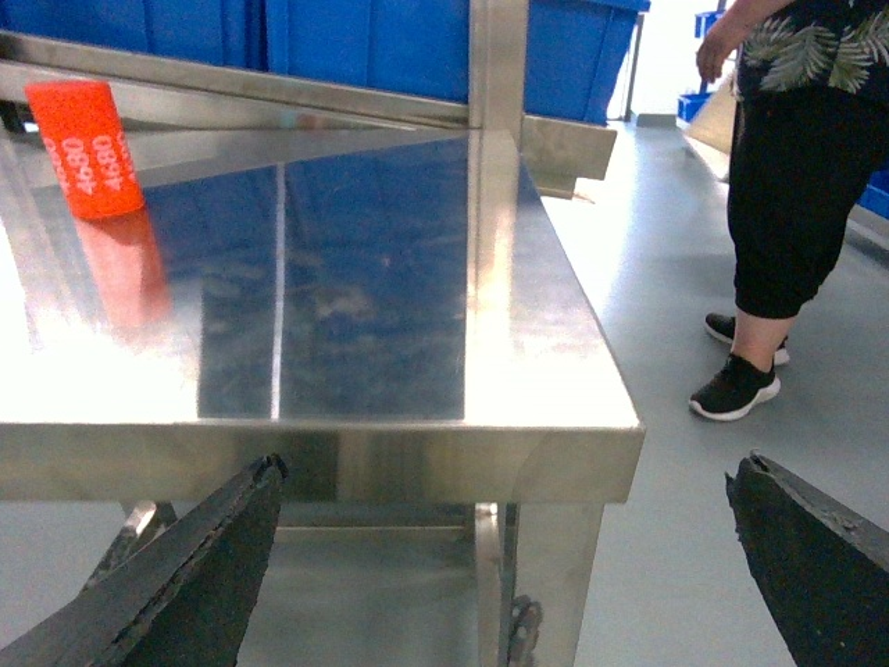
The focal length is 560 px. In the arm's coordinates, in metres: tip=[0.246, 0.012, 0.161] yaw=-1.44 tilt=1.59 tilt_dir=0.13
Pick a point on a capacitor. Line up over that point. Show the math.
Capacitor: pixel (85, 147)
Where the gripper would land: (490, 655)
Offset right in the picture ≈ -0.256 m
Offset up in the picture ≈ 0.299 m
Picture right, in the arm's axes = (cos(yaw), sin(yaw)) = (cos(-1.44), sin(-1.44)) = (0.130, -0.991)
Picture up, in the arm's axes = (-sin(yaw), cos(yaw)) = (0.991, 0.130)
Move = offset right × picture right + offset up × picture up = -0.256 × (0.130, -0.991) + 0.299 × (0.991, 0.130) = (0.263, 0.293) m
Goal = tip + move = (0.246, 0.012) + (0.263, 0.293) = (0.509, 0.305) m
Length of the move = √(0.263² + 0.293²) = 0.394 m
Already lined up (within 0.02 m)? 0.394 ≥ 0.02, so no
